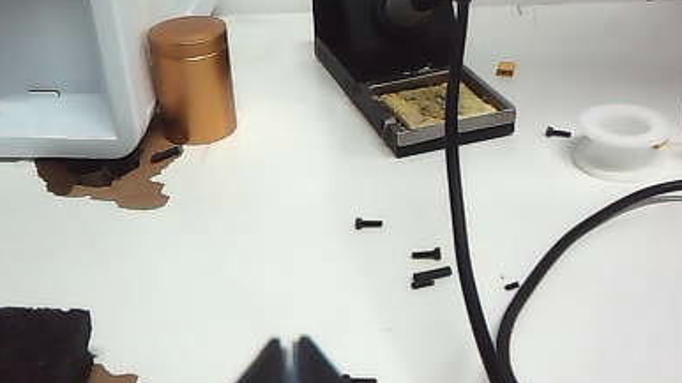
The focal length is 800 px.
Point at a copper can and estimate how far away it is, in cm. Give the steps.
Location: (191, 78)
Opposite edges: (185, 19), (199, 143)
Span in the image = √((199 - 185)² + (143 - 19)²) = 125 px
Physical span ≈ 7.3 cm
Depth = focal length · physical span / span in the image = 800 · 7.3 / 125 = 46.7 cm
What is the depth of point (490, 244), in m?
0.377
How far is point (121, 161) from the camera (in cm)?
46.4
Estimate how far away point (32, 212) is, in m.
0.424
